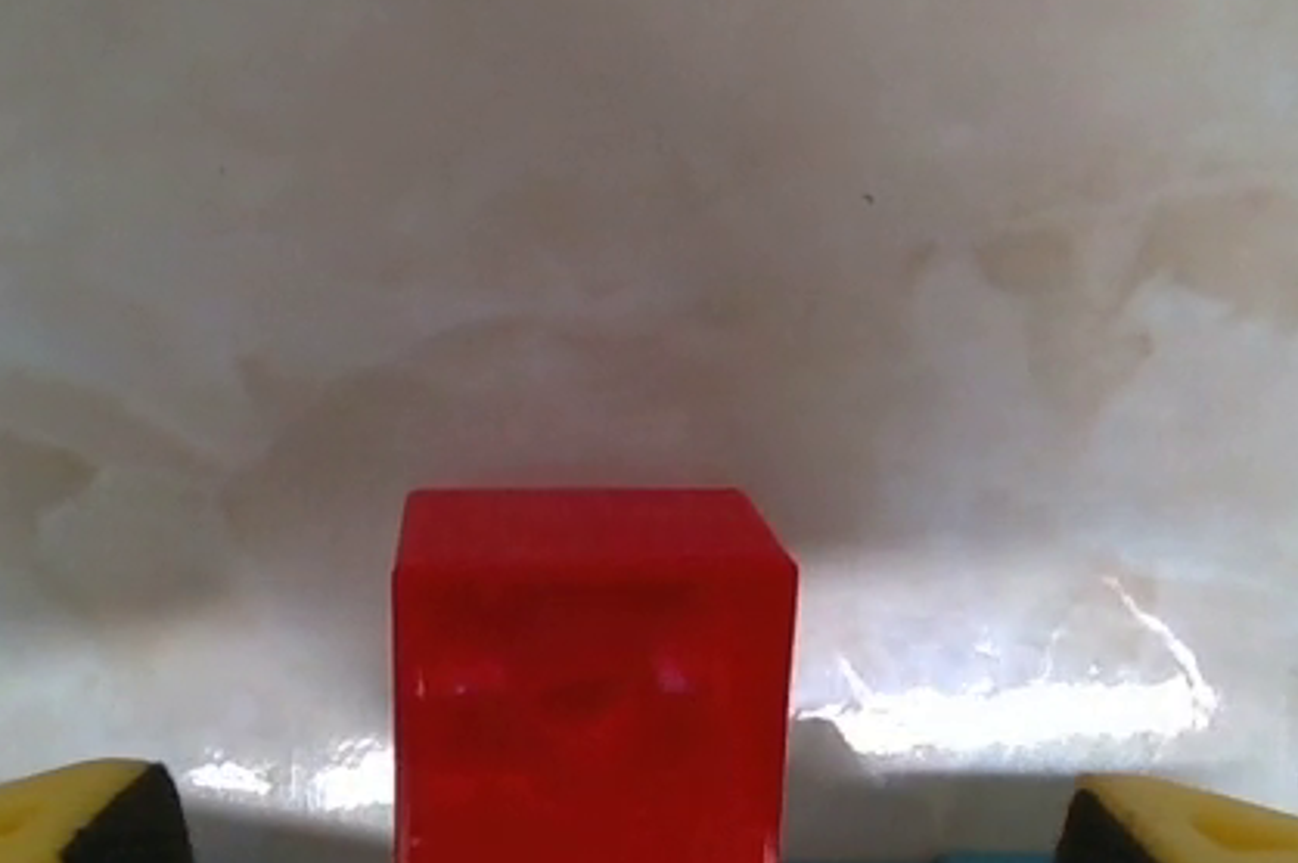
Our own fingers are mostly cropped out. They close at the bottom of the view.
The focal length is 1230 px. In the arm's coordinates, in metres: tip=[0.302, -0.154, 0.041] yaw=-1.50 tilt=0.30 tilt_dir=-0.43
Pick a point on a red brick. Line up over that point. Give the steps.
Red brick: at (591, 700)
Where the gripper would land: (604, 783)
Error right in the picture ≈ -0.001 m
Error up in the picture ≈ 0.007 m
Picture right, in the arm's axes = (cos(yaw), sin(yaw)) = (cos(-1.50), sin(-1.50)) = (0.071, -0.997)
Picture up, in the arm's axes = (-sin(yaw), cos(yaw)) = (0.997, 0.071)
Move = error right × picture right + error up × picture up = -0.001 × (0.071, -0.997) + 0.007 × (0.997, 0.071) = (0.007, 0.001) m
Target = tip + move = (0.302, -0.154) + (0.007, 0.001) = (0.309, -0.153) m
Length of the move = √(0.007² + 0.001²) = 0.007 m
Lined up before the move (within 0.02 m)? 0.007 < 0.02, so yes
